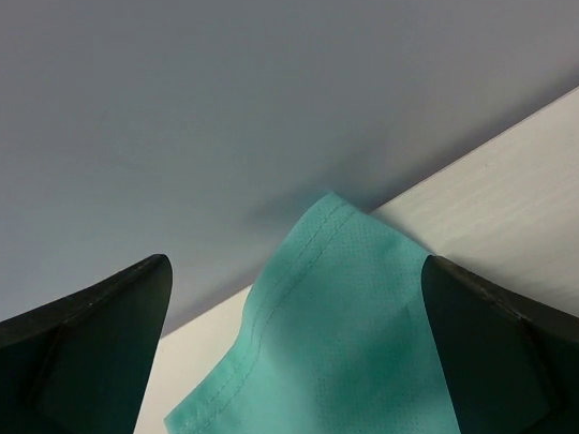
Whether the sea-green cloth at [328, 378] is to the gripper's right.
yep

